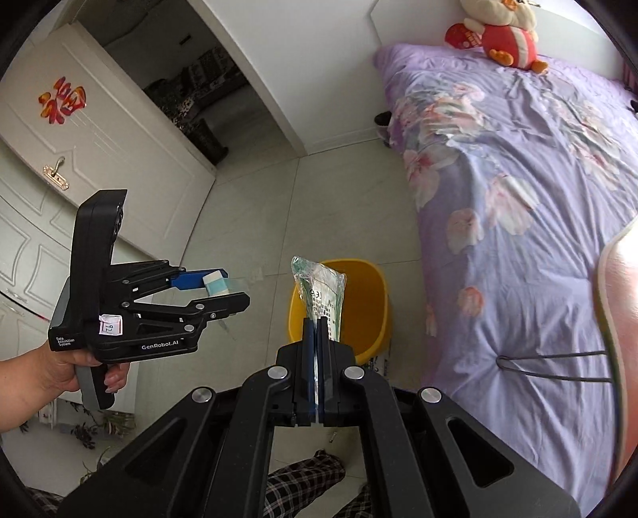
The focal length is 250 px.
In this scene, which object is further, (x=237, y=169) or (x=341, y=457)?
(x=237, y=169)

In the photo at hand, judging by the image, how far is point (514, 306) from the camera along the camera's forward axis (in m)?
0.261

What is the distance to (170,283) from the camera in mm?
205

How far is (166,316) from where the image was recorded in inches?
5.89

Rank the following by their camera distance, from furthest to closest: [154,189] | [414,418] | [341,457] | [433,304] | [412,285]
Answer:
1. [154,189]
2. [412,285]
3. [341,457]
4. [433,304]
5. [414,418]

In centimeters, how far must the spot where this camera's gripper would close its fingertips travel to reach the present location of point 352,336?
58.5

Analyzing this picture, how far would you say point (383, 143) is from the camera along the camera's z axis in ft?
3.878

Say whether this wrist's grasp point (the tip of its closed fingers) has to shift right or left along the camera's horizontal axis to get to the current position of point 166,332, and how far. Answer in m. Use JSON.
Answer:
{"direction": "left", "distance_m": 0.100}

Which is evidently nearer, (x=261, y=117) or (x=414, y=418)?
(x=414, y=418)

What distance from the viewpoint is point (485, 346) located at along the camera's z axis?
271 millimetres

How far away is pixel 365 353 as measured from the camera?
42.3 centimetres

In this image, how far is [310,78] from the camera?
3.090 feet

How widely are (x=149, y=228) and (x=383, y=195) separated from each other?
1.351 meters

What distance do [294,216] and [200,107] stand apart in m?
3.990

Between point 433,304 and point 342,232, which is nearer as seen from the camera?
point 433,304

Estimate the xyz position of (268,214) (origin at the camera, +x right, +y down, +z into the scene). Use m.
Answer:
(-0.274, -0.260, 1.287)

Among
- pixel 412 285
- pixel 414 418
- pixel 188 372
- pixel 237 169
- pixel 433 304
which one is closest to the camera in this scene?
pixel 414 418

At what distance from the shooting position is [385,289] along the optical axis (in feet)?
1.517

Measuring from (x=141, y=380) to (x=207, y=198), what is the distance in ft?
4.612

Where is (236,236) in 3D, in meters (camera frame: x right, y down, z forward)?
(-0.461, -0.150, 1.317)

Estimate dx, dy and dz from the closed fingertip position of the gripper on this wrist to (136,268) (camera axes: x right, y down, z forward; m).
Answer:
(-0.178, -0.031, 0.060)

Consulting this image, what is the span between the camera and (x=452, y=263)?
0.345 meters

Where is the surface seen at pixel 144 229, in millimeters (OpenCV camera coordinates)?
(-1062, -204, 1206)

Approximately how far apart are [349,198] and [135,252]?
131.8 centimetres

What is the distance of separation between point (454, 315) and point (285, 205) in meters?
1.093

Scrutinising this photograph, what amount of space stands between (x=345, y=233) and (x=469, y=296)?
2.520 feet

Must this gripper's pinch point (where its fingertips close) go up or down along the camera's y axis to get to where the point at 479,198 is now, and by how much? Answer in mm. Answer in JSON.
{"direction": "up", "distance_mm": 144}
